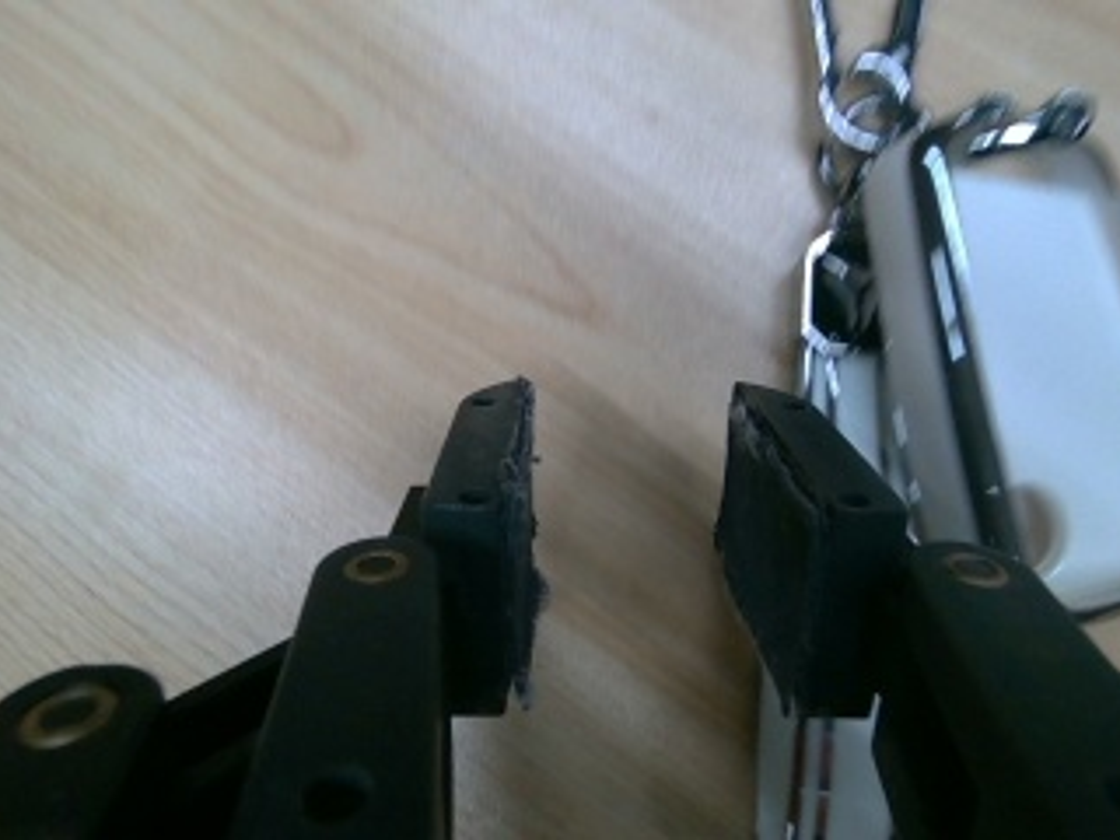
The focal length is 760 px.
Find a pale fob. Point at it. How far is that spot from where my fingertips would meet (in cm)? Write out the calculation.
Where the fingertips would meet: pixel (629, 464), depth ≈ 11.2 cm
Pale fob: pixel (1048, 463), depth ≈ 10.5 cm
Forward = object depth − fingertip depth = 10.5 − 11.2 = -0.7 cm
Right of the fingertips ≈ 5.7 cm
Down from the fingertips ≈ 0.0 cm
Total distance = √(forward² + right² + down²) = √((-0.7)² + 5.7² + 0.0²) = 5.7 cm
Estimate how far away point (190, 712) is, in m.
0.06
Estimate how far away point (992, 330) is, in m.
0.10
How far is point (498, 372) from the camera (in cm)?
12.1
